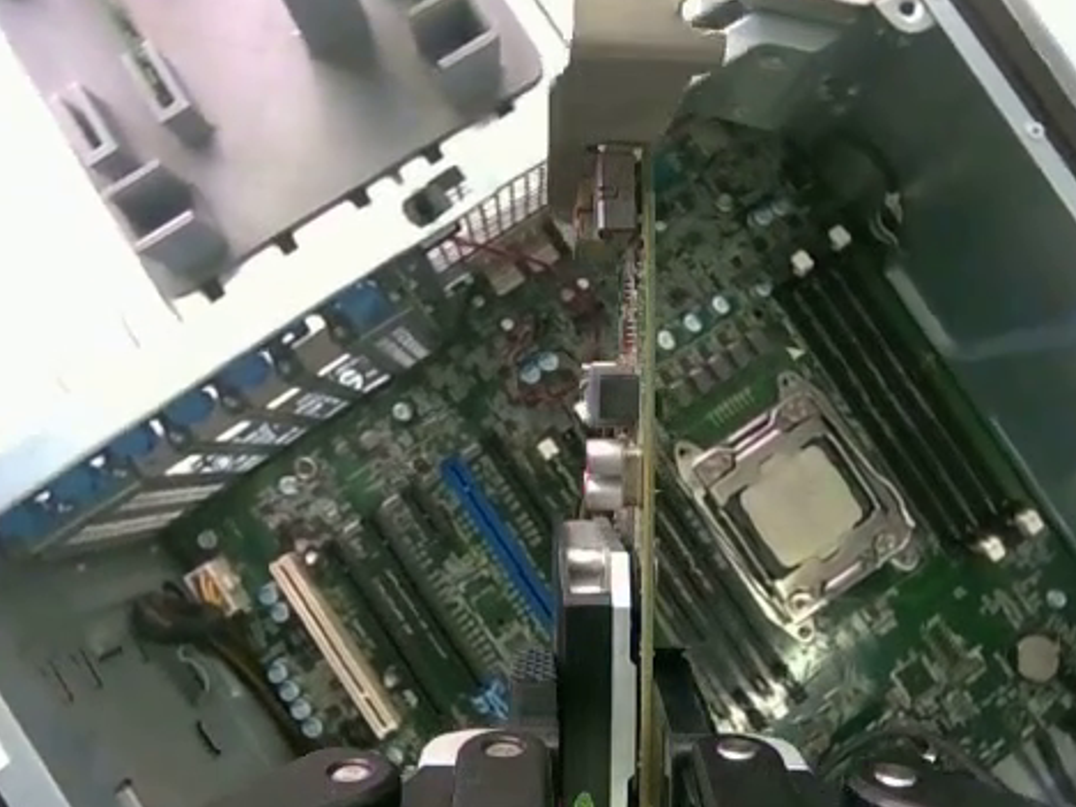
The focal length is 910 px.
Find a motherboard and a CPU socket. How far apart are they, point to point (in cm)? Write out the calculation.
Motherboard: at (863, 571), depth: about 39.1 cm
CPU socket: at (801, 504), depth: about 38.9 cm
Difference across the image: about 4.0 cm
Depth difference = 39.1 - 38.9 = 0.2 cm
Total distance = sqrt(difference across the image^2 + depth difference^2) = sqrt(4.0^2 + 0.2^2) = 4.0 cm
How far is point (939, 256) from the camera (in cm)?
35.9
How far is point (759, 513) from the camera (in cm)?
38.9
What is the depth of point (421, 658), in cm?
38.8
